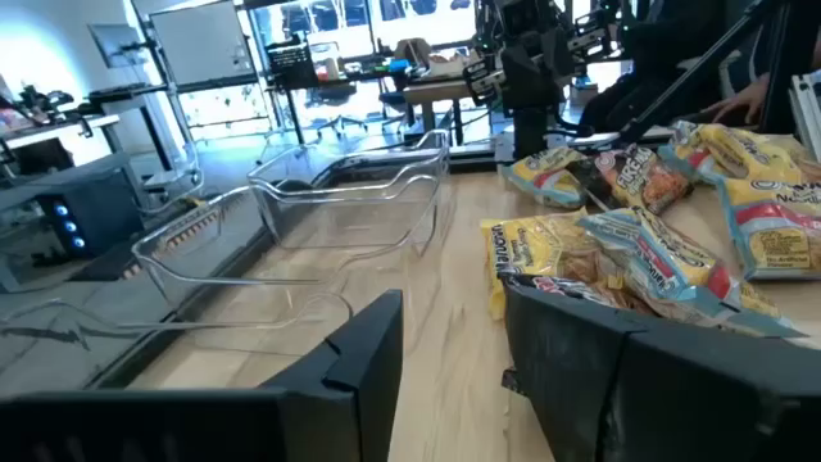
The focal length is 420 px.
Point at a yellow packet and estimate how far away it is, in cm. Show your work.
Location: (540, 245)
Endpoints: (487, 270), (594, 257)
Size in pixels = √((594 − 487)² + (270 − 257)²) = 108 px
Actual size ≈ 9.6 cm
Distance from the camera = focal length × actual size / size in pixels = 420 × 9.6 / 108 = 37.3 cm
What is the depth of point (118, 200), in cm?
294.3
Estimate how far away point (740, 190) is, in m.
0.384
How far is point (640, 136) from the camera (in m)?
0.691
